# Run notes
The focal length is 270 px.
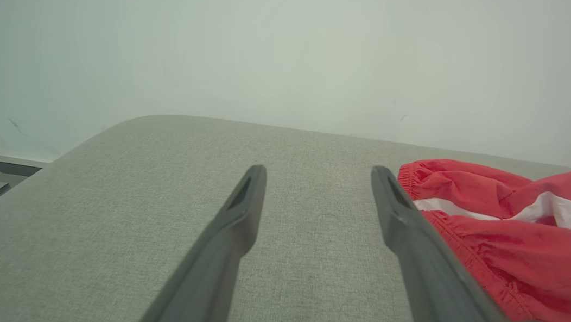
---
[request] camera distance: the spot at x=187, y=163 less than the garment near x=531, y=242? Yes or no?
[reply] No
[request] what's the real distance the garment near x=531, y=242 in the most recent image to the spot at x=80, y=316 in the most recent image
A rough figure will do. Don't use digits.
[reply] Three hundred fifty-three millimetres
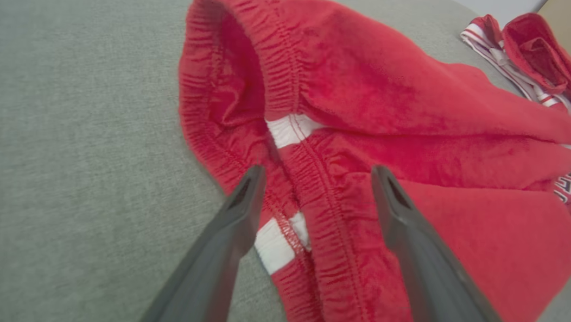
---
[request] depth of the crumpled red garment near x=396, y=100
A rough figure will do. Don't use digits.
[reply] One hundred twenty-five millimetres
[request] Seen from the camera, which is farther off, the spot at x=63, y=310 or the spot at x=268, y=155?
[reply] The spot at x=268, y=155
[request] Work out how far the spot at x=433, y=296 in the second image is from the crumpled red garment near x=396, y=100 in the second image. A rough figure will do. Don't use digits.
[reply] Ninety-four millimetres
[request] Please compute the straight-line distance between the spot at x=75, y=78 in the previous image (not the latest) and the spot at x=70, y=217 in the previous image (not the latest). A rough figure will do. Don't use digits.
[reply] Five hundred eighty-two millimetres
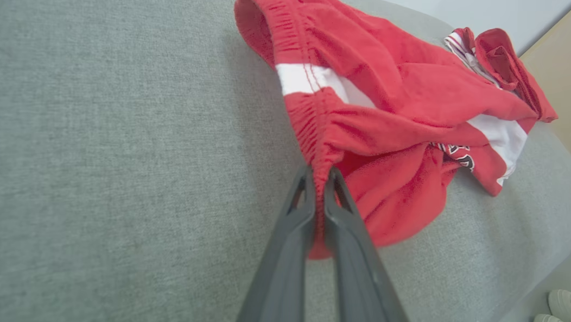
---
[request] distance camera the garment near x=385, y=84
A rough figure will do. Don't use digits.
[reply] One hundred thirty-eight millimetres
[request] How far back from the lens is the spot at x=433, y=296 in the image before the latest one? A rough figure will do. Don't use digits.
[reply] Fifty-eight millimetres
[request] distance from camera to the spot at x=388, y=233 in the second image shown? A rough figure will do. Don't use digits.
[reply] Eighty-one millimetres
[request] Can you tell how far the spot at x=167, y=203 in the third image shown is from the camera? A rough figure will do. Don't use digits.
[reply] One hundred thirty-one millimetres
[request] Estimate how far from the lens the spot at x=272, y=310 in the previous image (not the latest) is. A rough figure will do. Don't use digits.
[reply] One hundred ten millimetres
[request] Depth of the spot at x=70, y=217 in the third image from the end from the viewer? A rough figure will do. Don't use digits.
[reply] Two hundred sixty-five millimetres
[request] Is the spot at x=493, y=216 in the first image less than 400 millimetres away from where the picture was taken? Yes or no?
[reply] Yes
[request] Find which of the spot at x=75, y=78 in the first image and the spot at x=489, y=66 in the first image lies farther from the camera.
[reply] The spot at x=75, y=78 in the first image
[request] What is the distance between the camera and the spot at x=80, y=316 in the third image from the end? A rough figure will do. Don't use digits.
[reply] One hundred eighty-eight millimetres
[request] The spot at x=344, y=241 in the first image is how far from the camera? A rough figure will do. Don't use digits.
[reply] Two hundred fifty-one millimetres
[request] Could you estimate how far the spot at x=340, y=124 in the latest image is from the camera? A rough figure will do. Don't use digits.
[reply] One hundred sixteen millimetres
